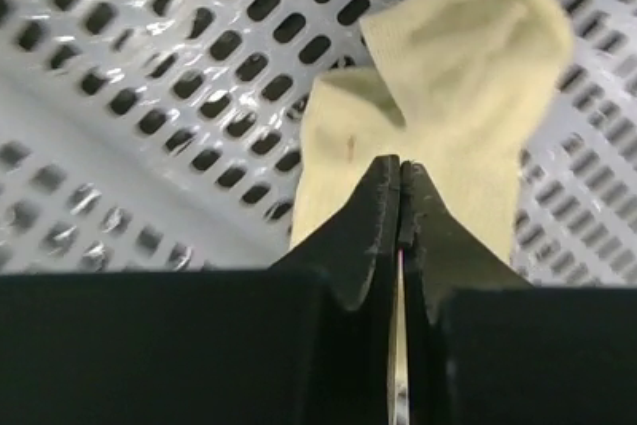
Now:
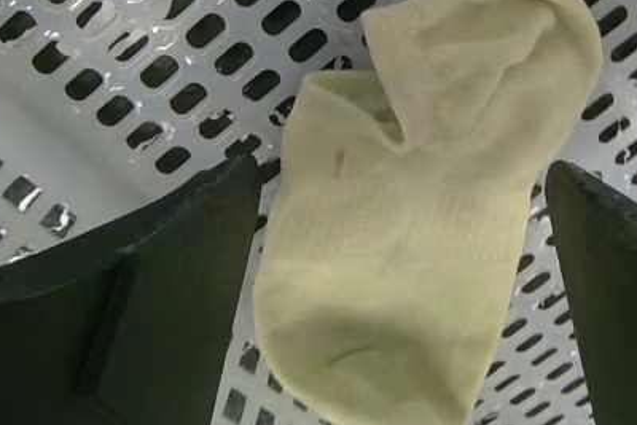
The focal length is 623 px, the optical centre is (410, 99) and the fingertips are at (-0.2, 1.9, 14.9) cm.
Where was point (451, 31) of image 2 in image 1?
[438, 27]
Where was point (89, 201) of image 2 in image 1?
[136, 201]
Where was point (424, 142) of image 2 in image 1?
[423, 124]
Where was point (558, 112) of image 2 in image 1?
[536, 87]
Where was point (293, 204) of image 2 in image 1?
[314, 188]
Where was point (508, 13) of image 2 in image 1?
[486, 7]
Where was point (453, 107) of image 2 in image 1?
[445, 92]
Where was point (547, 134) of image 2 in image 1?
[528, 107]
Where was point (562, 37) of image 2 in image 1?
[535, 23]
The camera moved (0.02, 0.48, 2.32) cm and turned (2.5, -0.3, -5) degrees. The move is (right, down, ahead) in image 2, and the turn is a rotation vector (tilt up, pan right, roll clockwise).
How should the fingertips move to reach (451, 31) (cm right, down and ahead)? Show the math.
Same point in image 1: (438, 27)
Lens distortion: small
With the camera's turn undone = (438, 27) rotated by (-2.5, 0.3, 5) degrees = (446, 57)
Shift in y = 57 − 31 = 26 px
Pixels from centre = 57 − 99 = -42 px
Depth = (focal length × move down − pixels from centre × move ahead) / shift = (623 × 0.48 − (-42) × 2.32) / 26 = (299.04 − (-97.44)) / 26 = 396.48 / 26 = 15.2 cm
Right of the camera = (x − centre x) × depth / focal length = (451 − 410) × 15.2 / 623 = 1.0 cm
Down from the camera = (y − centre y) × depth / focal length = (31 − 99) × 15.2 / 623 = -1.7 cm
Offset = (right, down, depth) − fingertips = (1.0, -1.7, 15.2) − (-0.2, 1.9, 14.9) = (1.2, -3.6, 0.3) cm
Is that point where the fingertips would close? no
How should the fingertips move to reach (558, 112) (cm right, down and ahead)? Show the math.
Same point in image 1: (536, 87)
Lens distortion: small
With the camera's turn undone = (536, 87) rotated by (-2.5, 0.3, 5) degrees = (539, 125)
Shift in x = 539 − 558 = -19 px
Pixels from centre = 539 − 410 = 129 px
Depth = (focal length × move right − pixels from centre × move ahead) / shift = (623 × 0.02 − 129 × 2.32) / (-19) = (12.46 − 299.28) / (-19) = -286.82 / (-19) = 15.1 cm
Right of the camera = (x − centre x) × depth / focal length = (558 − 410) × 15.1 / 623 = 3.6 cm
Down from the camera = (y − centre y) × depth / focal length = (112 − 99) × 15.1 / 623 = 0.3 cm
Offset = (right, down, depth) − fingertips = (3.6, 0.3, 15.1) − (-0.2, 1.9, 14.9) = (3.8, -1.6, 0.2) cm
Is that point where the fingertips would close? maybe
